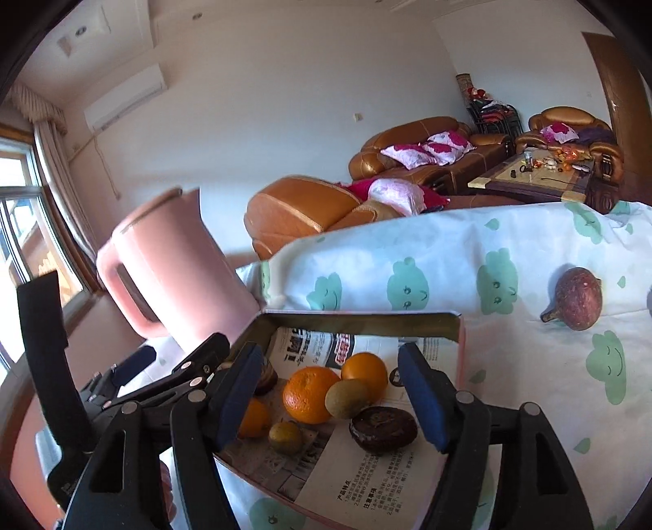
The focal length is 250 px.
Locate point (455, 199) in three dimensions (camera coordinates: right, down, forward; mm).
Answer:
(759, -489, 1314)

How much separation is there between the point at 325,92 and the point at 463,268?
2.724 meters

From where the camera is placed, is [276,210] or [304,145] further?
[304,145]

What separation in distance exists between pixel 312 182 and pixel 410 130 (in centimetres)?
196.3

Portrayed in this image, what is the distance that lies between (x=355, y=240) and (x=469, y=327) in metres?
0.157

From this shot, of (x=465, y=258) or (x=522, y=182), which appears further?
(x=522, y=182)

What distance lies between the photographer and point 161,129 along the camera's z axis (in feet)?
4.995

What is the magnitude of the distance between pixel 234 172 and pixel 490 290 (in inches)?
89.08

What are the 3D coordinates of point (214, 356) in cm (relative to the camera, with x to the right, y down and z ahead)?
(-7.1, 4.7, 14.0)

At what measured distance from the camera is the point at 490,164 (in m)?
2.070

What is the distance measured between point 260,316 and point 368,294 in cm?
11.6

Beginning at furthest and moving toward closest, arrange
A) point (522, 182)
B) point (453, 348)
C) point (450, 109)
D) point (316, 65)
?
point (450, 109) > point (316, 65) > point (522, 182) > point (453, 348)

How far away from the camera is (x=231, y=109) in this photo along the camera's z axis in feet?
5.777

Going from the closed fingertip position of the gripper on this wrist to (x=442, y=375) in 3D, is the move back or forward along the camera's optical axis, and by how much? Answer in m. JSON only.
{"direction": "back", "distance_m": 0.046}

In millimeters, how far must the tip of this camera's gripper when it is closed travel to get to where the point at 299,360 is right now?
120

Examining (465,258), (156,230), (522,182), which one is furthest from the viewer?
(522,182)

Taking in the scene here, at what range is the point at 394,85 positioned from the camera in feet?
7.782

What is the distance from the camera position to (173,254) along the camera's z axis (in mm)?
247

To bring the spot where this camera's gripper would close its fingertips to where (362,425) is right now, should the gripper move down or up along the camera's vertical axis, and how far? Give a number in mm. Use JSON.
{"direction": "down", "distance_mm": 51}

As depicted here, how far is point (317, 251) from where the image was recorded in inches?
12.05

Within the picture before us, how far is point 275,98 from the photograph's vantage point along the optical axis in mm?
1901

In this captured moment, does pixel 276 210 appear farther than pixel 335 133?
No

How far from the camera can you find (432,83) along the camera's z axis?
8.470ft

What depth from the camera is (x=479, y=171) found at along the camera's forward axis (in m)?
1.994

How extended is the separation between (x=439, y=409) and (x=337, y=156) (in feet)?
8.705

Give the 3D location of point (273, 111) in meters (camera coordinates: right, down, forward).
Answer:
(-0.530, -1.609, 1.937)

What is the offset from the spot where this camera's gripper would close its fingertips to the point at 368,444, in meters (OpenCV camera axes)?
(0.022, 0.059, -0.007)
